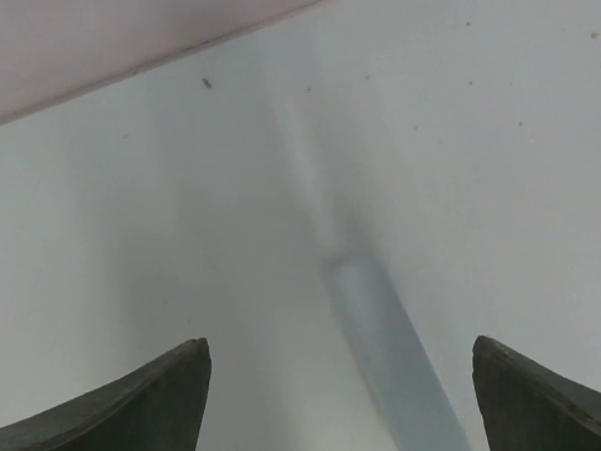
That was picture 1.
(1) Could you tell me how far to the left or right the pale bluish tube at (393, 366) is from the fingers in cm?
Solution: 2.6 centimetres right.
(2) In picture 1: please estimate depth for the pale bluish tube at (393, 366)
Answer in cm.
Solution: 24.0 centimetres.
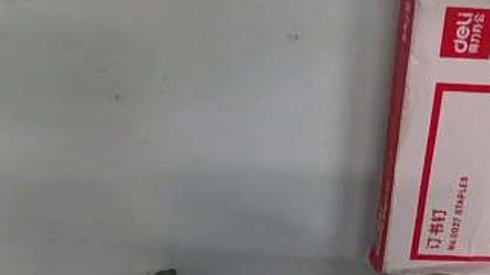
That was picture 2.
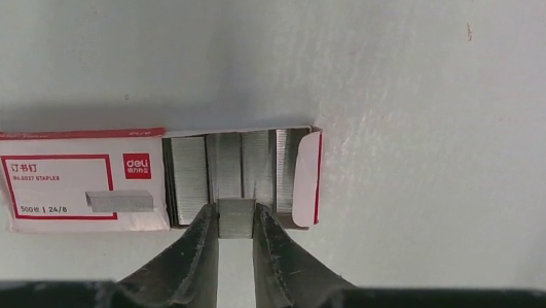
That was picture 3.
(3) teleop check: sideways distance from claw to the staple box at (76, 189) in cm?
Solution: 6.1 centimetres left.
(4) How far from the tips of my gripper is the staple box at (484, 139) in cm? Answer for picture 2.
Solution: 5.6 centimetres.
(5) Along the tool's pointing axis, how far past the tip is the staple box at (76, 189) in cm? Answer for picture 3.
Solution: 0.9 centimetres.
